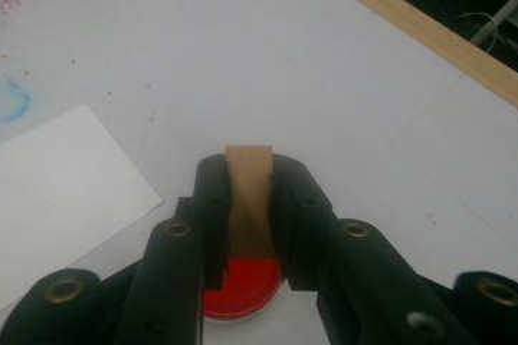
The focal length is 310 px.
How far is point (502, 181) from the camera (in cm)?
26.3
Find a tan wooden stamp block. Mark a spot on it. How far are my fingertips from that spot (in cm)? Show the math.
Where the fingertips would meet: at (247, 190), depth ≈ 11.2 cm
Tan wooden stamp block: at (249, 189), depth ≈ 10.0 cm
Ahead = object depth − fingertip depth = 10.0 − 11.2 = -1.2 cm
Right of the fingertips ≈ 0.0 cm
Down from the fingertips ≈ -0.1 cm
Total distance = √(ahead² + right² + down²) = √((-1.2)² + 0.0² + (-0.1)²) = 1.2 cm
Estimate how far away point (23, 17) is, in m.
0.292
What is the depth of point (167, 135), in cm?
24.5
